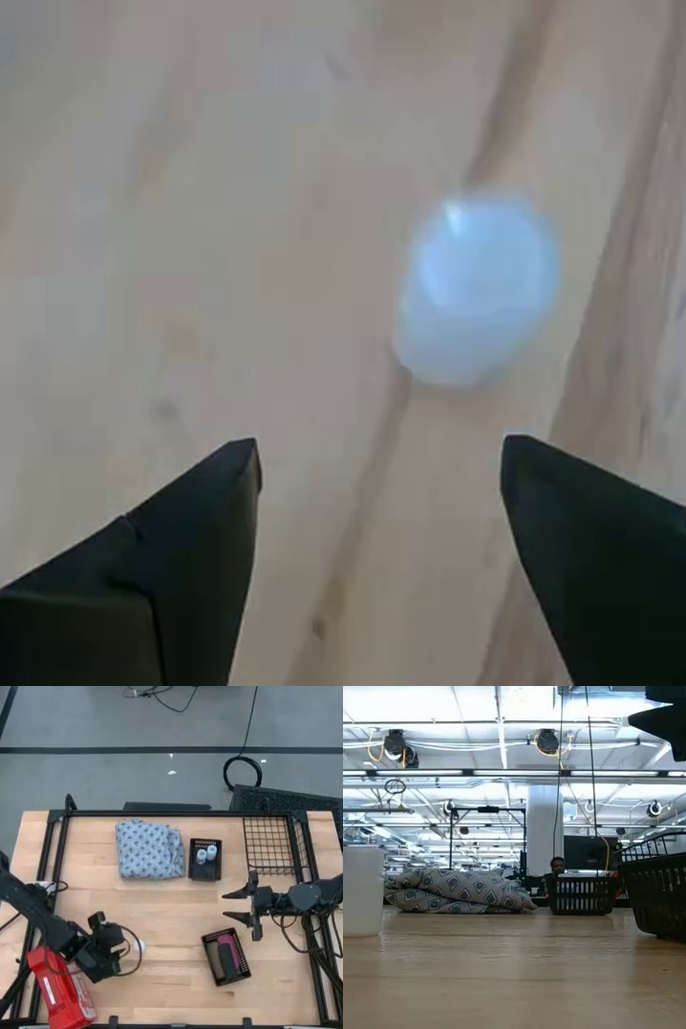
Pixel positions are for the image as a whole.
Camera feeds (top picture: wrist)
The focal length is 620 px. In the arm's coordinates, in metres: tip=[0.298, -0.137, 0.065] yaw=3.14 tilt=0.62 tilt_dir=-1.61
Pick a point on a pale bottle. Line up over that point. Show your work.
Pale bottle: at (475, 288)
Where the gripper would land: (355, 481)
Offset right in the image ≈ 0.039 m
Offset up in the image ≈ 0.060 m
Image right, in the arm's axes = (cos(yaw), sin(yaw)) = (cos(3.14), sin(3.14)) = (-1.000, 0.002)
Image up, in the arm's axes = (-sin(yaw), cos(yaw)) = (-0.002, -1.000)
Move = offset right × image right + offset up × image up = 0.039 × (-1.000, 0.002) + 0.060 × (-0.002, -1.000) = (-0.039, -0.060) m
New position = tip + move = (0.298, -0.137) + (-0.039, -0.060) = (0.259, -0.197) m
Length of the move = √((-0.039)² + (-0.060)²) = 0.072 m
Already lined up (within 0.02 m)? 0.072 ≥ 0.02, so no
